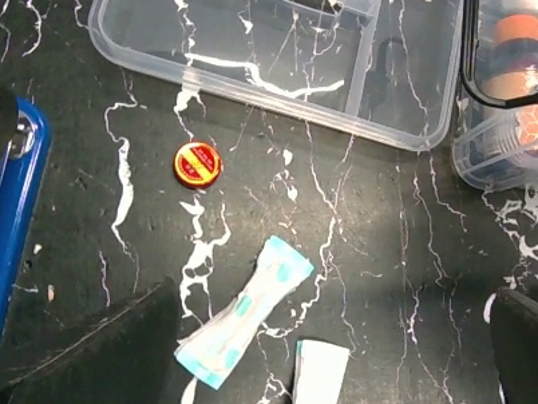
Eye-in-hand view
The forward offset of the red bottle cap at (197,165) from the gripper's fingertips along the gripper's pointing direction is 13 centimeters.
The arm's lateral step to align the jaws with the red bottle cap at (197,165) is 8 centimeters to the left.
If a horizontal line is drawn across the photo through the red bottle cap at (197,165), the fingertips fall below it.
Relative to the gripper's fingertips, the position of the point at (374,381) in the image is lower.
